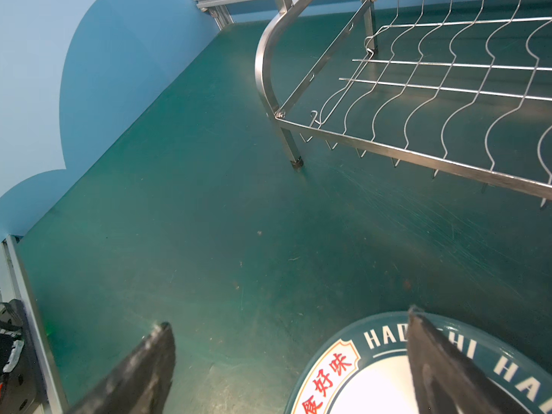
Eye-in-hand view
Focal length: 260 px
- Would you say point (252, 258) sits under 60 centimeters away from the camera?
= Yes.
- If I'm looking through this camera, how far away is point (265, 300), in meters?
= 0.27
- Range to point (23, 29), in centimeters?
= 47
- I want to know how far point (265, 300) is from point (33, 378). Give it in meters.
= 0.31
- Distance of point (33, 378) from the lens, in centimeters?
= 33
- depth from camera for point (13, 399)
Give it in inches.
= 13
